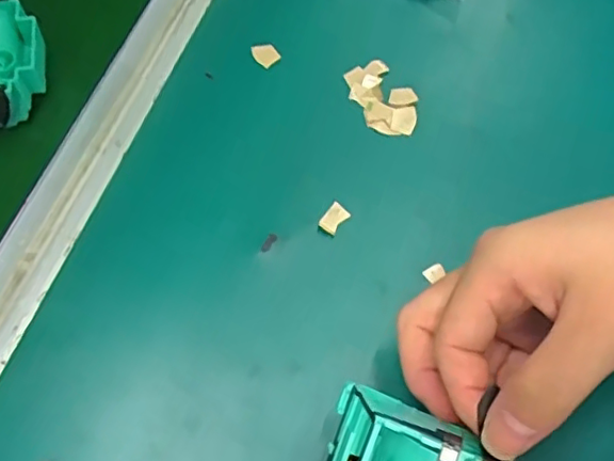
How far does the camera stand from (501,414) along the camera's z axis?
224 millimetres

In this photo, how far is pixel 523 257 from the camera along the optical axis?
0.761ft

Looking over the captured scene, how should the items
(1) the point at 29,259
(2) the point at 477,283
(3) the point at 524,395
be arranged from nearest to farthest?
(3) the point at 524,395
(2) the point at 477,283
(1) the point at 29,259

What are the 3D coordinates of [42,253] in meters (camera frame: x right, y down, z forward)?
(-0.140, 0.012, 0.338)

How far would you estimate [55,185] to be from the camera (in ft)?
1.163

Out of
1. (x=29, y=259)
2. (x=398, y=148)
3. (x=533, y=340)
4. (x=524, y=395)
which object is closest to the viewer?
(x=524, y=395)

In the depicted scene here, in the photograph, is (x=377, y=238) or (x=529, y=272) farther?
(x=377, y=238)

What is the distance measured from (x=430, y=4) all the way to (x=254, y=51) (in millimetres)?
120

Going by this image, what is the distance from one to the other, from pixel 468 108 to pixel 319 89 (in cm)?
9.5

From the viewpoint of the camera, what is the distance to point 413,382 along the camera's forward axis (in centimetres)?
27.1

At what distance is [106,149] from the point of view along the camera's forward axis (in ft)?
1.192

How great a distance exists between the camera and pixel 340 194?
36.1 centimetres

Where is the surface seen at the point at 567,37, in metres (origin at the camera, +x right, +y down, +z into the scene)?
(0.173, -0.128, 0.423)

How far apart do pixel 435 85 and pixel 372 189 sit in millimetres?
83

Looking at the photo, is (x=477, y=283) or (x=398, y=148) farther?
(x=398, y=148)

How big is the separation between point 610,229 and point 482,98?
0.651 ft

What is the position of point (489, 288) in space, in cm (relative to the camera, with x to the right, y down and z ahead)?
(6.8, 2.2, 23.7)

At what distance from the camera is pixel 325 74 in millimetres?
393

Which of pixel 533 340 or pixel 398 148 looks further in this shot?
pixel 398 148

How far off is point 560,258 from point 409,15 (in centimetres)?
23.7

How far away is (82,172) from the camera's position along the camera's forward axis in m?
0.357

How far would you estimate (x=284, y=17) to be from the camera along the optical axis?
40.8 centimetres

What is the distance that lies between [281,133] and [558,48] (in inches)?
7.70
